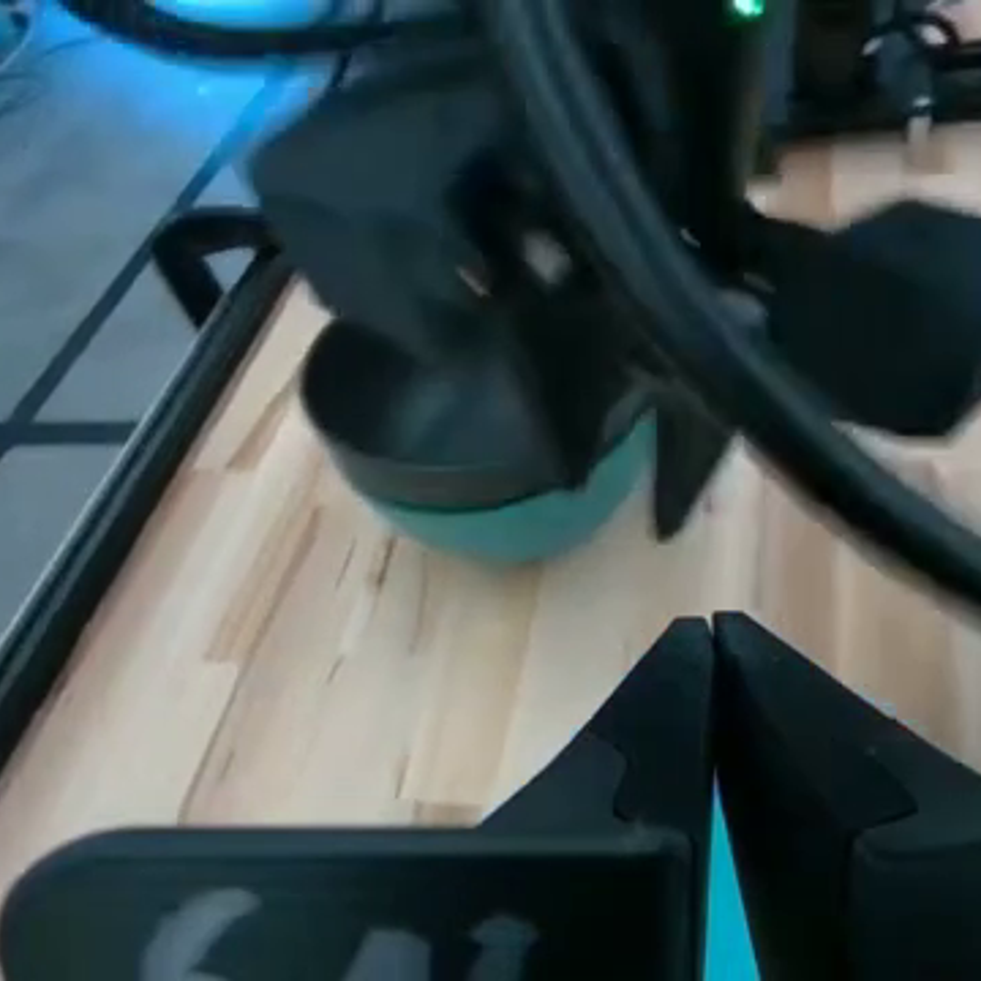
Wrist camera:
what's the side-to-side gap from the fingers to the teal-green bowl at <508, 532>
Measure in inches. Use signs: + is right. -2.2
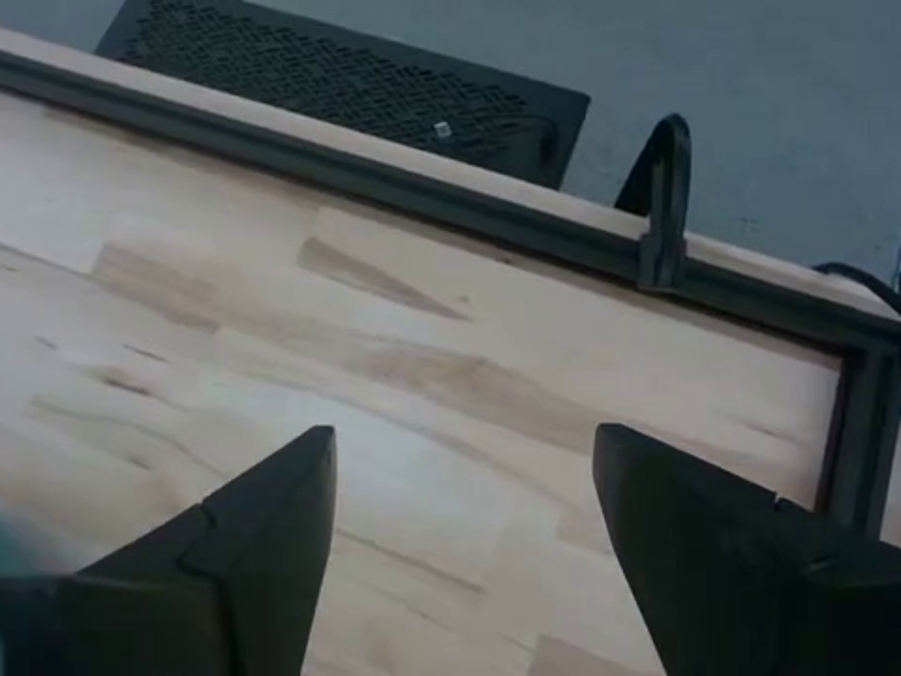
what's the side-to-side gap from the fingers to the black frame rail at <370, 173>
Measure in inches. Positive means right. -1.3
